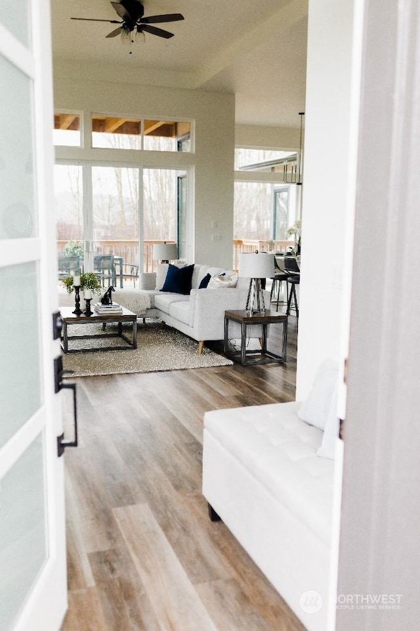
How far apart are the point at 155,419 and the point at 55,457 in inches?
93.8

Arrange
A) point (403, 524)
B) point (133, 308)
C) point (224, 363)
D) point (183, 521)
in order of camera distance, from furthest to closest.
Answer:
1. point (133, 308)
2. point (224, 363)
3. point (183, 521)
4. point (403, 524)

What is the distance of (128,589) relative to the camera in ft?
7.13

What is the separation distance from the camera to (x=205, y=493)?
2.74 m

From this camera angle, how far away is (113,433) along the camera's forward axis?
3.85 meters

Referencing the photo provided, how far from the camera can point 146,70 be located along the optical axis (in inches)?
340

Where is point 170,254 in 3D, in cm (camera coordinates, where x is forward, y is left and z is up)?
(835, 58, 88)

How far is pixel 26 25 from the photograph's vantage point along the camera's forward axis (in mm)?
1500

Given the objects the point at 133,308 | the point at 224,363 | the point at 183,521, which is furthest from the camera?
the point at 133,308

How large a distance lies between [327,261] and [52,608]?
202cm

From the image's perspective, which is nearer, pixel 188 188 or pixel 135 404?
pixel 135 404

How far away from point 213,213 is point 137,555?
7.52m

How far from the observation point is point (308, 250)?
3154mm

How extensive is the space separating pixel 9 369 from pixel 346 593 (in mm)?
933

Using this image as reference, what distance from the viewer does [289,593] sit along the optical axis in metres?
1.97

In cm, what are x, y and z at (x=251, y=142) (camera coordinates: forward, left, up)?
(1188, -85, 356)

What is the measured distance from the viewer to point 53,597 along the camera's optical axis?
177 centimetres

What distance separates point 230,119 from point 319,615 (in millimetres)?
8597

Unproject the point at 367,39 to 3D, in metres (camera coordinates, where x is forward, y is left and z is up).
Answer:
(1.00, -0.27, 0.48)

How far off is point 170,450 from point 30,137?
2.40 m

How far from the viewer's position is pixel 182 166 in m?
9.31

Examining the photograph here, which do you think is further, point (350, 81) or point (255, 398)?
point (255, 398)

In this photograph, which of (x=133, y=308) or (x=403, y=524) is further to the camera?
(x=133, y=308)
